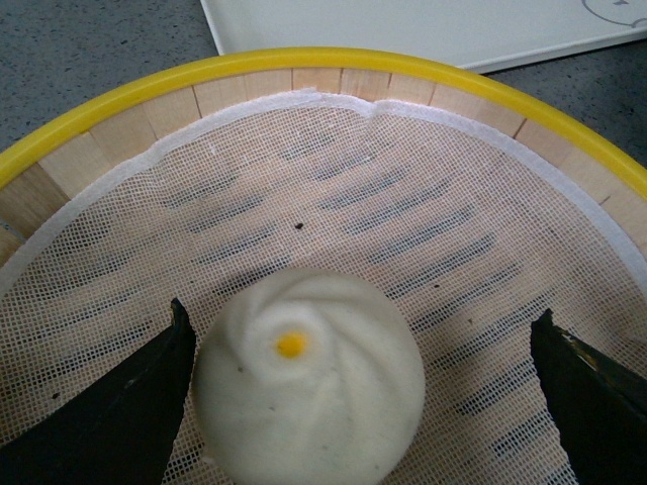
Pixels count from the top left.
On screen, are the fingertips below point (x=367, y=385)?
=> No.
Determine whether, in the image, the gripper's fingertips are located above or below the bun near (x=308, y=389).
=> Above.
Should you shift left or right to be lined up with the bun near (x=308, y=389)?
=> Left.
